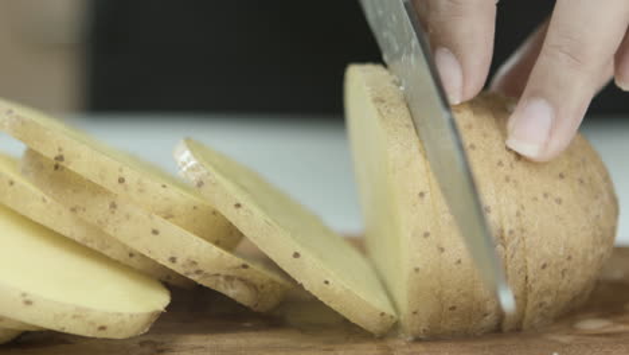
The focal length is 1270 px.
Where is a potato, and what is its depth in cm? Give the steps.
Pixel: (515, 207)
Opposite edges: (348, 127), (590, 288)
Apparent size = √((590 - 348)² + (288 - 127)²) = 291 px
Actual size ≈ 7.2 cm
Distance from the camera = focal length × actual size / apparent size = 1270 × 7.2 / 291 = 31.4 cm
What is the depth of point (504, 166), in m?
0.314
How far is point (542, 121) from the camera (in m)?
0.310
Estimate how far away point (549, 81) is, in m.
0.310
